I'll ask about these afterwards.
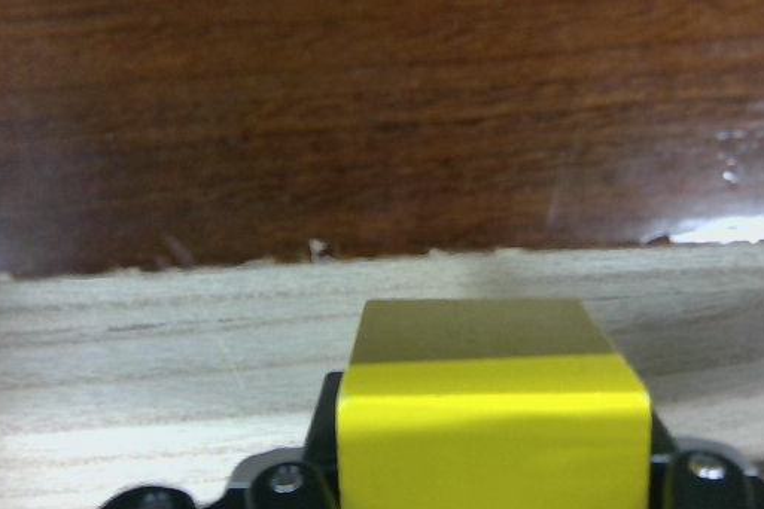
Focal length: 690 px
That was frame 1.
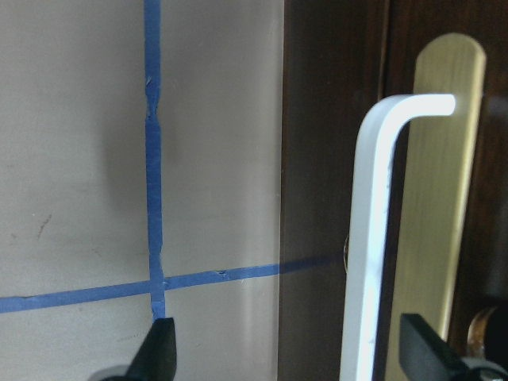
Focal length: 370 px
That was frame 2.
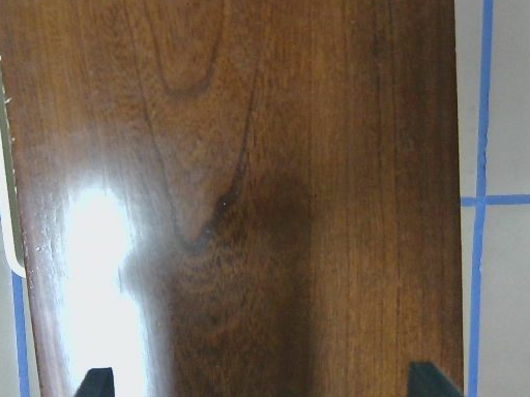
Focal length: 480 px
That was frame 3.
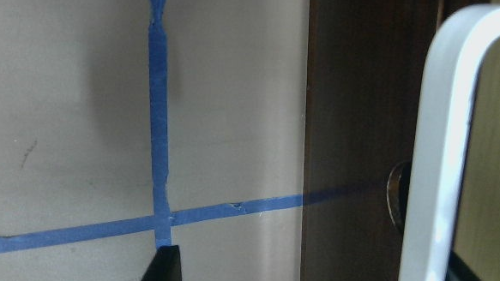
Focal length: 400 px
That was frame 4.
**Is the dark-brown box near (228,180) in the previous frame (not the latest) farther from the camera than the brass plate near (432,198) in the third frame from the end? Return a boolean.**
True

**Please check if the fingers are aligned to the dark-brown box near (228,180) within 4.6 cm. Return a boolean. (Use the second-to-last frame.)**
False

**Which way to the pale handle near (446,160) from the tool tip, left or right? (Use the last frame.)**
Right

